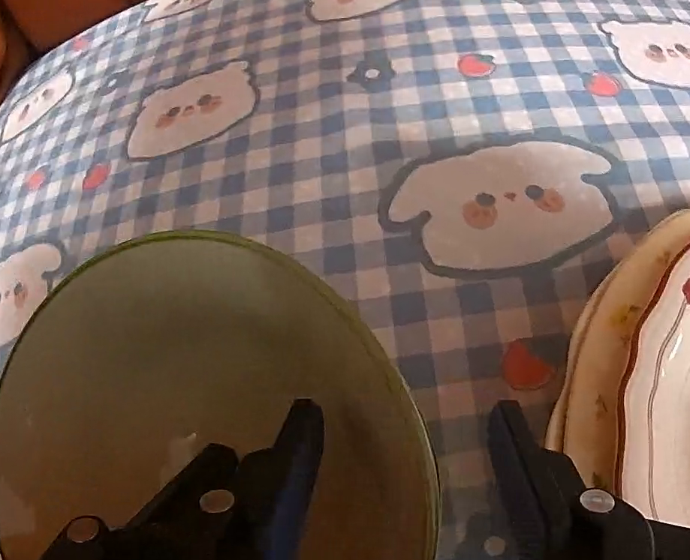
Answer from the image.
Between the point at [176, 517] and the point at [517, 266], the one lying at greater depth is the point at [517, 266].
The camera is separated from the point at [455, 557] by 6 inches.
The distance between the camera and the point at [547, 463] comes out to 3 inches.
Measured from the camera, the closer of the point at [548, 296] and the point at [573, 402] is the point at [573, 402].
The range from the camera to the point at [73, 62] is 15 inches.
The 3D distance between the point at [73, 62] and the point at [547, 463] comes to 20 inches.
